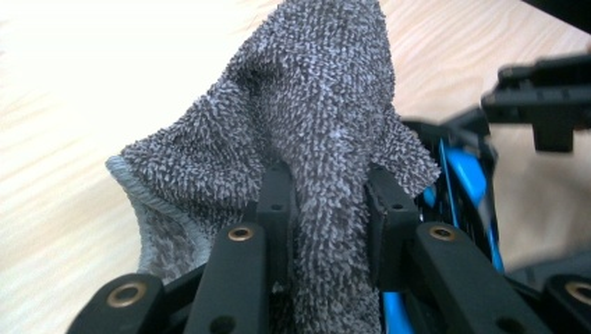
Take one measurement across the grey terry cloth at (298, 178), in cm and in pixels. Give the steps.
Physical size ≈ 10.9 cm
Opposite edges: (140, 236), (416, 136)
Apparent size = √((416 - 140)² + (236 - 136)²) = 294 px
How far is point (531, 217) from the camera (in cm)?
18.7
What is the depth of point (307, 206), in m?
0.080
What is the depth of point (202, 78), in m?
0.214
